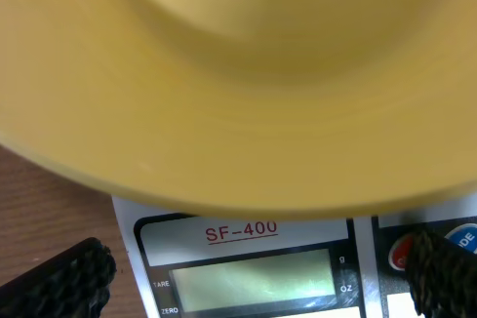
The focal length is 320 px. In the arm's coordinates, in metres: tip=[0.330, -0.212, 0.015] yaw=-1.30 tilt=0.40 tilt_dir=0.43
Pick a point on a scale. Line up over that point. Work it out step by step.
Scale: pixel (238, 232)
Going straight down, the gripper lands at: (257, 249)
Gap right in the image ≈ -0.006 m
Gap up in the image ≈ 0.006 m
Image right, in the arm's axes = (cos(yaw), sin(yaw)) = (cos(-1.30), sin(-1.30)) = (0.267, -0.964)
Image up, in the arm's axes = (-sin(yaw), cos(yaw)) = (0.964, 0.267)
Move = gap right · image right + gap up · image up = -0.006 · (0.267, -0.964) + 0.006 · (0.964, 0.267) = (0.004, 0.007) m
Target = tip + move = (0.330, -0.212) + (0.004, 0.007) = (0.334, -0.205) m
Distance to move = √(0.004² + 0.007²) = 0.008 m
Already lined up (within 0.02 m)? 0.008 < 0.02, so yes
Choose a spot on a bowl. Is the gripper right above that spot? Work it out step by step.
Bowl: pixel (257, 84)
Going straight down, the gripper lands at: (257, 249)
Gap right in the image ≈ 0.001 m
Gap up in the image ≈ 0.048 m
Image right, in the arm's axes = (cos(yaw), sin(yaw)) = (cos(-1.30), sin(-1.30)) = (0.267, -0.964)
Image up, in the arm's axes = (-sin(yaw), cos(yaw)) = (0.964, 0.267)
Move = gap right · image right + gap up · image up = 0.001 · (0.267, -0.964) + 0.048 · (0.964, 0.267) = (0.047, 0.012) m
Target = tip + move = (0.330, -0.212) + (0.047, 0.012) = (0.377, -0.200) m
Distance to move = √(0.047² + 0.012²) = 0.049 m
Lined up (within 0.02 m)? 0.049 ≥ 0.02, so no
